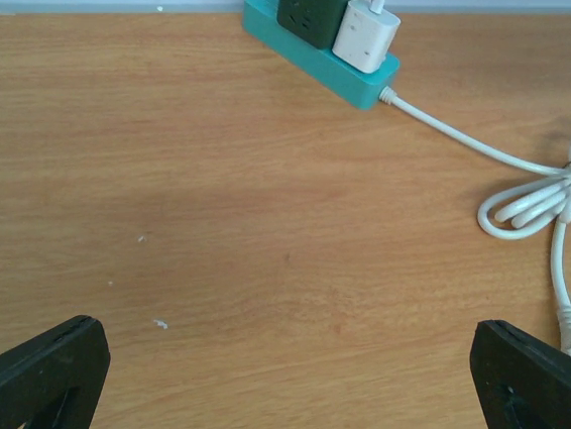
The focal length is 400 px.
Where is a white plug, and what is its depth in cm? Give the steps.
Position in the image: (365, 35)
Endpoints: (352, 65), (374, 13)
Size in pixels = sqrt((374 - 352)**2 + (65 - 13)**2) = 56 px
Physical size ~ 4.4 cm
Depth = focal length * physical size / size in pixels = 400 * 4.4 / 56 = 31.4 cm
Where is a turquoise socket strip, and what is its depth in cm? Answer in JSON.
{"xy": [358, 87], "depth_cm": 34.1}
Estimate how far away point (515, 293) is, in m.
0.28
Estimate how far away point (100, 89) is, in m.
0.33
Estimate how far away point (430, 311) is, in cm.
26.7
